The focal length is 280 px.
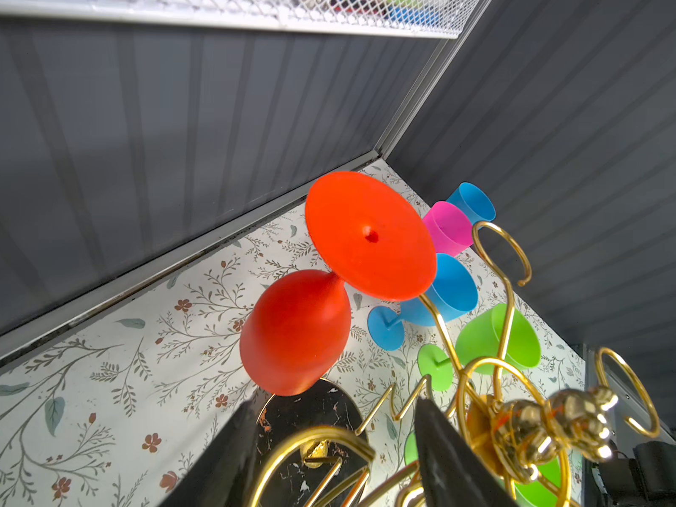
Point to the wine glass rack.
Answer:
(579, 417)

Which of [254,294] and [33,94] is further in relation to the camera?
[254,294]

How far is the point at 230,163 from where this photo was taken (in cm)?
39.0

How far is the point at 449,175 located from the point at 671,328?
0.571 meters

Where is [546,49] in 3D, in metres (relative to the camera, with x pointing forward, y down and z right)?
(0.554, -0.371, 0.405)

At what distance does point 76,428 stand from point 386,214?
36.1cm

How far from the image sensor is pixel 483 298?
663mm

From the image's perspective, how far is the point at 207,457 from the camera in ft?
0.226

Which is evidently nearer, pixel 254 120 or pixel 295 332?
pixel 295 332

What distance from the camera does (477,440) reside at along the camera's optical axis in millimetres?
139

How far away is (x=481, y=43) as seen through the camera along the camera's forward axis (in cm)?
61.0

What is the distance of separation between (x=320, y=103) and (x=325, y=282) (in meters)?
0.346

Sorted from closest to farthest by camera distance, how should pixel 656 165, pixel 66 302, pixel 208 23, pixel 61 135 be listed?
pixel 208 23 < pixel 61 135 < pixel 66 302 < pixel 656 165

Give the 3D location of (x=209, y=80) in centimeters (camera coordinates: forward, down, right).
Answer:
(27.5, -15.8, -12.5)

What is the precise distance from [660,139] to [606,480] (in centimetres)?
58.1

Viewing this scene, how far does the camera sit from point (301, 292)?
0.647 feet

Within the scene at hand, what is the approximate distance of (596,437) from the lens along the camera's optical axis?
10.4 cm

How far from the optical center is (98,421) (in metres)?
0.288
